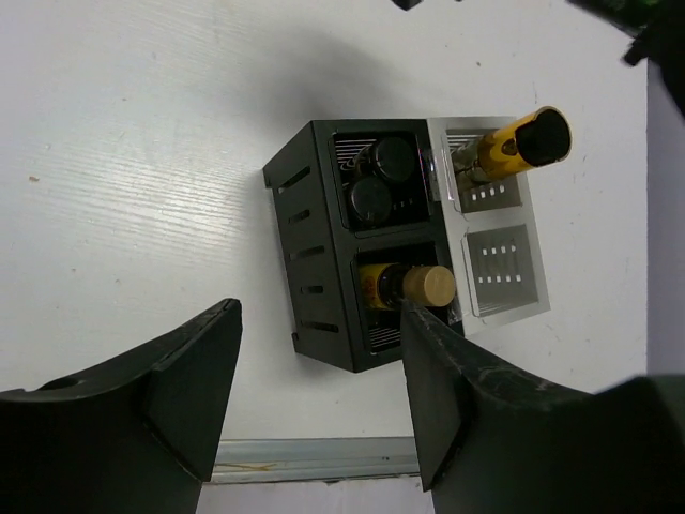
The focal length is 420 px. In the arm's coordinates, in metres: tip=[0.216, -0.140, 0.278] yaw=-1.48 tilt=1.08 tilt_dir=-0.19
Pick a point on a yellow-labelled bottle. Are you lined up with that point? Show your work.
Yellow-labelled bottle: at (536, 141)
Where the gripper would land if it went straight down: (194, 310)
Error right in the picture ≈ 0.205 m
Error up in the picture ≈ 0.125 m
Picture right, in the arm's axes = (cos(yaw), sin(yaw)) = (cos(-1.48), sin(-1.48)) = (0.091, -0.996)
Picture up, in the arm's axes = (-sin(yaw), cos(yaw)) = (0.996, 0.091)
Move = error right × picture right + error up × picture up = 0.205 × (0.091, -0.996) + 0.125 × (0.996, 0.091) = (0.143, -0.193) m
New position = tip + move = (0.216, -0.140) + (0.143, -0.193) = (0.359, -0.333) m
Distance to move = √(0.143² + (-0.193)²) = 0.240 m
Lined up (within 0.02 m)? 0.240 ≥ 0.02, so no
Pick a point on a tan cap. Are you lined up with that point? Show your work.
Tan cap: at (429, 286)
Where the gripper would land if it went straight down: (194, 310)
Error right in the picture ≈ 0.123 m
Error up in the picture ≈ 0.016 m
Picture right, in the arm's axes = (cos(yaw), sin(yaw)) = (cos(-1.48), sin(-1.48)) = (0.091, -0.996)
Picture up, in the arm's axes = (-sin(yaw), cos(yaw)) = (0.996, 0.091)
Move = error right × picture right + error up × picture up = 0.123 × (0.091, -0.996) + 0.016 × (0.996, 0.091) = (0.027, -0.121) m
New position = tip + move = (0.216, -0.140) + (0.027, -0.121) = (0.243, -0.261) m
Distance to move = √(0.027² + (-0.121)²) = 0.124 m
Lined up (within 0.02 m)? 0.124 ≥ 0.02, so no
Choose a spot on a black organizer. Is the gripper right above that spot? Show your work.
Black organizer: at (344, 334)
Where the gripper would land if it went straight down: (194, 310)
Error right in the picture ≈ 0.089 m
Error up in the picture ≈ -0.017 m
Picture right, in the arm's axes = (cos(yaw), sin(yaw)) = (cos(-1.48), sin(-1.48)) = (0.091, -0.996)
Picture up, in the arm's axes = (-sin(yaw), cos(yaw)) = (0.996, 0.091)
Move = error right × picture right + error up × picture up = 0.089 × (0.091, -0.996) + (-0.017) × (0.996, 0.091) = (-0.009, -0.090) m
New position = tip + move = (0.216, -0.140) + (-0.009, -0.090) = (0.207, -0.230) m
Distance to move = √((-0.009)² + (-0.090)²) = 0.090 m
Lined up (within 0.02 m)? 0.090 ≥ 0.02, so no
